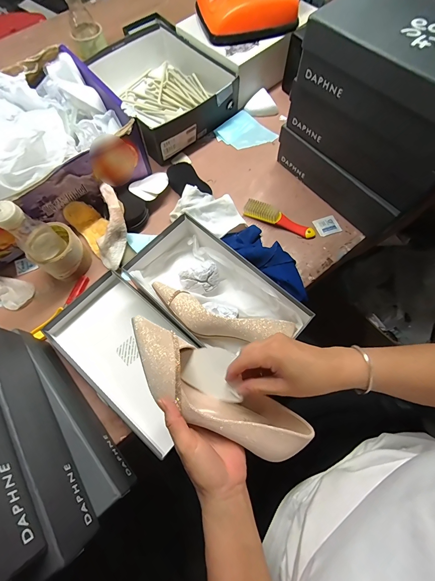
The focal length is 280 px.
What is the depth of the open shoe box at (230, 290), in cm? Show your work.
Edges: (162, 232), (295, 337)
Actual size parallel to the image plane ≈ 30.8 cm
Size in the image = √((295 - 162)² + (337 - 232)²) = 169 px
Depth = focal length · actual size / size in the image = 280 · 30.8 / 169 = 51.0 cm
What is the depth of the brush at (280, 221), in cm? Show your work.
Edges: (244, 205), (315, 232)
Actual size parallel to the image plane ≈ 16.4 cm
Size in the image = √((315 - 244)² + (232 - 205)²) = 76 px
Depth = focal length · actual size / size in the image = 280 · 16.4 / 76 = 60.4 cm
